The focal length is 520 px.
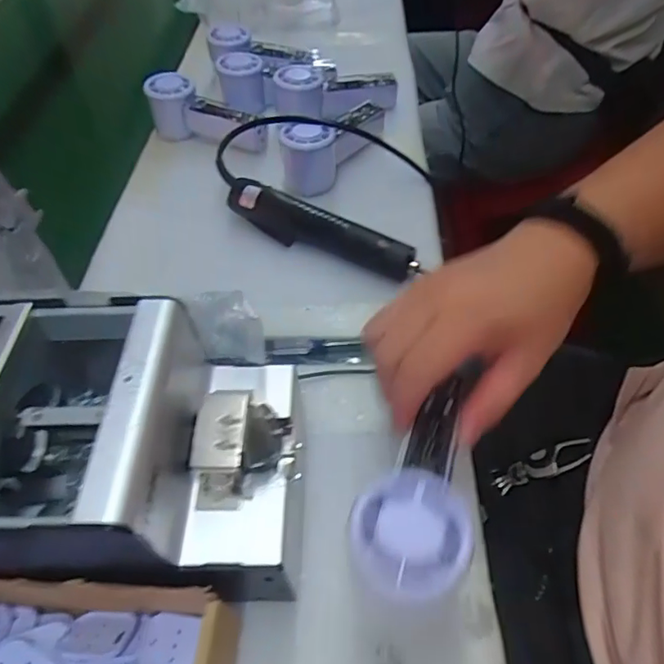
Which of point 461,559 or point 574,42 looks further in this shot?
point 574,42

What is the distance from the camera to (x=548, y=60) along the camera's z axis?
73.8 cm

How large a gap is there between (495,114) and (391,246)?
0.470 metres

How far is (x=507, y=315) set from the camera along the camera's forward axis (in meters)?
0.286

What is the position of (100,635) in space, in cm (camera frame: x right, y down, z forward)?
(-13.1, 17.2, 29.5)

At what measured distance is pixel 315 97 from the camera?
2.030 ft

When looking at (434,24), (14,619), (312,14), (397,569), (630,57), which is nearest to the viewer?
(397,569)

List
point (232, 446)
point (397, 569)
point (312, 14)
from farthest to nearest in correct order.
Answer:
1. point (312, 14)
2. point (232, 446)
3. point (397, 569)

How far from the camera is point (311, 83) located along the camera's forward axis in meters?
0.608

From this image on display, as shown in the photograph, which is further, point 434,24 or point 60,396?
point 434,24

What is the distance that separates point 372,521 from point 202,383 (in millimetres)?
146

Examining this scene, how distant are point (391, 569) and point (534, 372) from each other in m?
0.136

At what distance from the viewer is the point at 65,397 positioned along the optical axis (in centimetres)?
33.2

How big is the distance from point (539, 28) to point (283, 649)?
0.802 m

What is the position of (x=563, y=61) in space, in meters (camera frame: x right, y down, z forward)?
(0.329, -0.383, 0.740)

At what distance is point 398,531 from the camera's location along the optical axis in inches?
9.55

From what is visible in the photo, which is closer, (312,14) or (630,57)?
(630,57)

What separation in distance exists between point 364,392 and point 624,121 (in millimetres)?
807

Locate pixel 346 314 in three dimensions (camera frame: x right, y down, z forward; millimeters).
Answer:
(12, -15, 453)

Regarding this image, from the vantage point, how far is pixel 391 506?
0.251 m

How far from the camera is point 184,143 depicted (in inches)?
25.51

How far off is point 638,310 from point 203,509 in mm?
371

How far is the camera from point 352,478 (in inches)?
14.28
